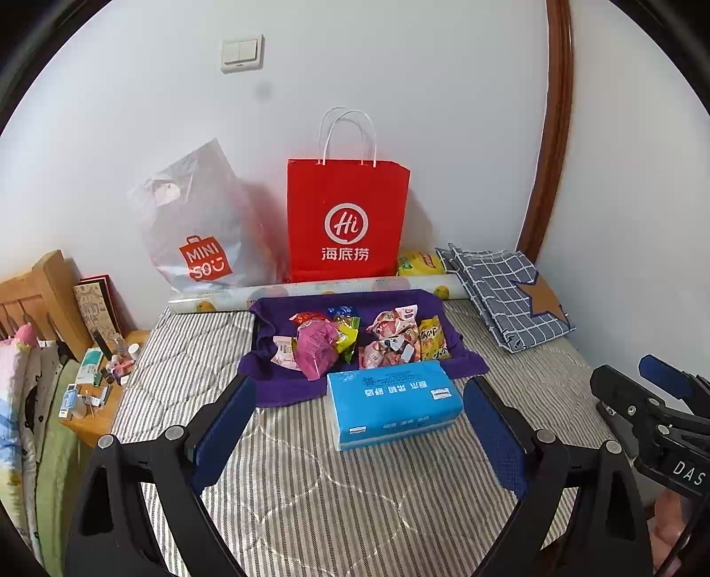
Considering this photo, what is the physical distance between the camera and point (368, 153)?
53.6 centimetres

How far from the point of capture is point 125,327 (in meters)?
0.637

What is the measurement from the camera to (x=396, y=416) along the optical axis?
0.285 m

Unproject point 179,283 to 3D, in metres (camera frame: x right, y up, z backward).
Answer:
(-0.369, 0.038, -0.468)

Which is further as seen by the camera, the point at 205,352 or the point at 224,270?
the point at 224,270

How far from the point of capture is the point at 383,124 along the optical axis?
0.501m

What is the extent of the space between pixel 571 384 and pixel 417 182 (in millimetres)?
560

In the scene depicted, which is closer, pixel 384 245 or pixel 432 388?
pixel 432 388

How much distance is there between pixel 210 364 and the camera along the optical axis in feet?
1.285

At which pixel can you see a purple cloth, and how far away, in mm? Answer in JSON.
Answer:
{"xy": [275, 386], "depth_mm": 333}

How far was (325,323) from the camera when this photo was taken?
1.319ft

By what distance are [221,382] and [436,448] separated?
0.320m

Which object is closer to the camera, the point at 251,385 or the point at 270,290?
the point at 251,385

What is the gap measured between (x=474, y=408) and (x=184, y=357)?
18.06 inches

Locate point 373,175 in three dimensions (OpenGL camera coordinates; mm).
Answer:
(24, 234, -464)

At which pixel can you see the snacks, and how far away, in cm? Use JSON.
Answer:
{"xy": [355, 339], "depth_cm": 39.5}

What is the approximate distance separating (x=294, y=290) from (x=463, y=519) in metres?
0.464

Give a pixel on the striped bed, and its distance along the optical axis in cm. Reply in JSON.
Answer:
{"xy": [337, 497], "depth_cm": 24.7}

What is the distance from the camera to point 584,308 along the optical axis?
1.795ft

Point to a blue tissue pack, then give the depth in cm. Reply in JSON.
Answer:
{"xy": [393, 401], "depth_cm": 30.1}

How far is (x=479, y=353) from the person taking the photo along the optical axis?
1.539ft
